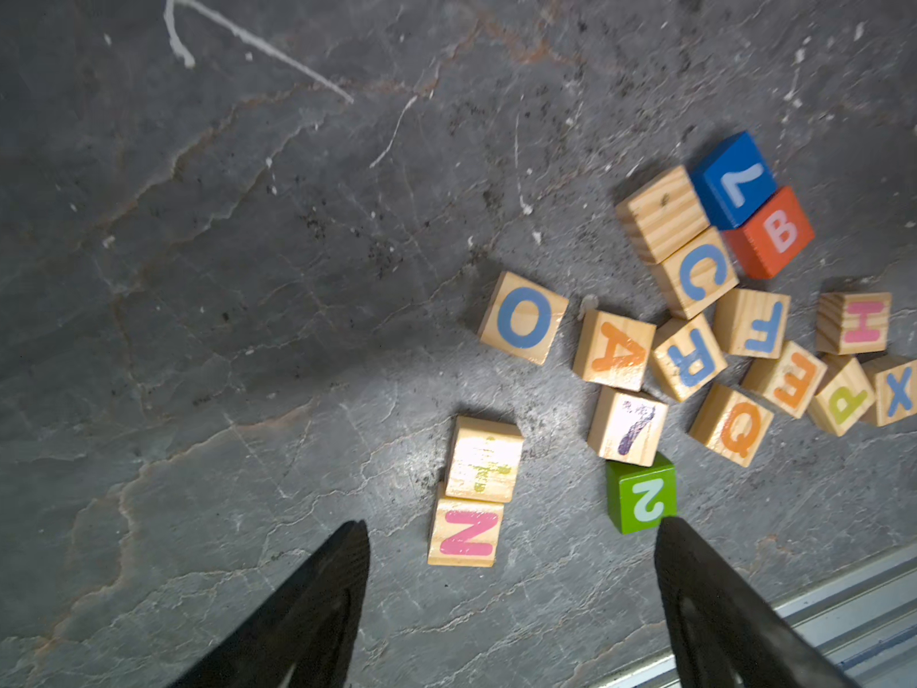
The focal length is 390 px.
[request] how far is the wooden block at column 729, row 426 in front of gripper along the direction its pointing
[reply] 0.087 metres
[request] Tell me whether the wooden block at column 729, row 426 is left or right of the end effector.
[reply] right
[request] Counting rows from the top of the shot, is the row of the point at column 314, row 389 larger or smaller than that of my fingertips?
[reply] smaller
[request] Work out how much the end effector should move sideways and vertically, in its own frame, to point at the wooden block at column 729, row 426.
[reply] 0.107 metres right, 0.038 metres down
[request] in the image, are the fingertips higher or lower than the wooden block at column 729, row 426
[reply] lower
